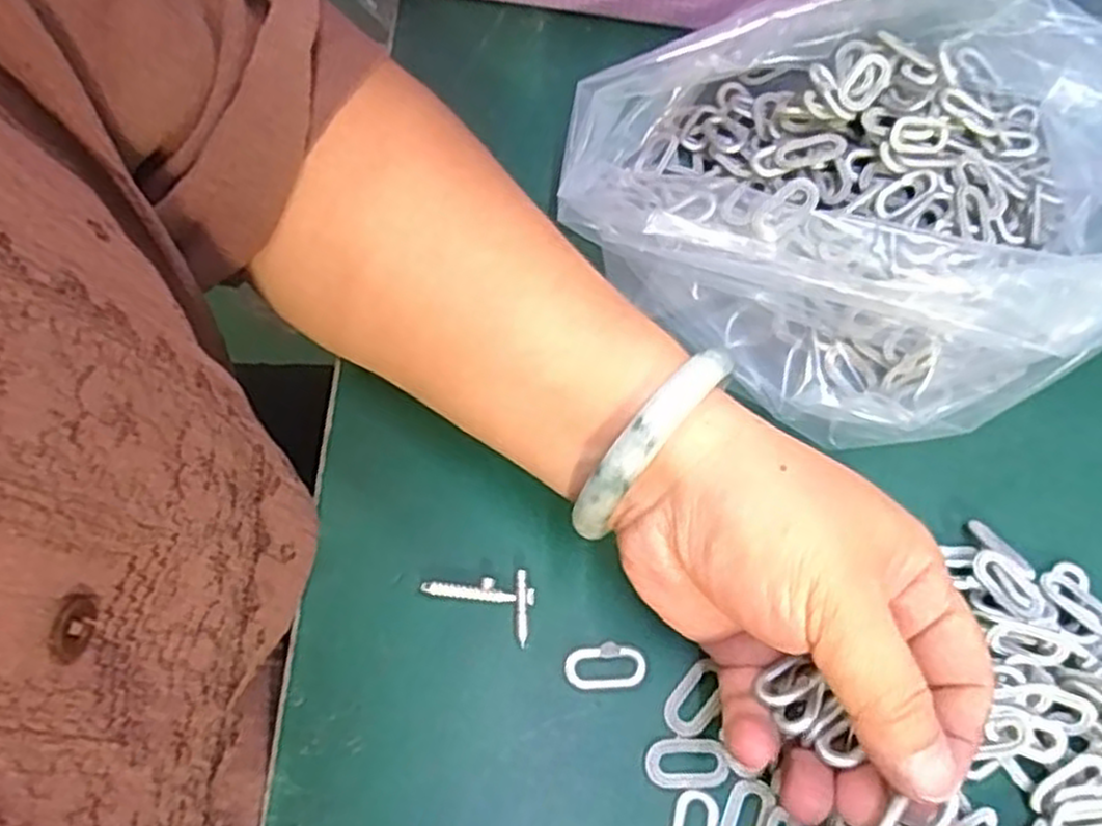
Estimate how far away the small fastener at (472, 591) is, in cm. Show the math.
Endpoints: (420, 585), (514, 594)
Physical size ≈ 3.2 cm
Size in pixels = √((514 - 420)² + (594 - 585)²) = 94 px
Focal length ≈ 820 px
Distance = focal length × physical size / size in pixels = 820 × 3.2 / 94 = 27.9 cm
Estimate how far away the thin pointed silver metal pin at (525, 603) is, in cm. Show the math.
Endpoints: (524, 569), (523, 649)
Physical size ≈ 2.7 cm
Size in pixels = √((524 - 523)² + (649 - 569)²) = 80 px
Distance = focal length × physical size / size in pixels = 820 × 2.7 / 80 = 27.7 cm
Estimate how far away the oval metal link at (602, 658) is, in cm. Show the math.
Endpoints: (562, 669), (646, 663)
Physical size ≈ 2.7 cm
Size in pixels = √((646 - 562)² + (669 - 663)²) = 84 px
Distance = focal length × physical size / size in pixels = 820 × 2.7 / 84 = 26.4 cm
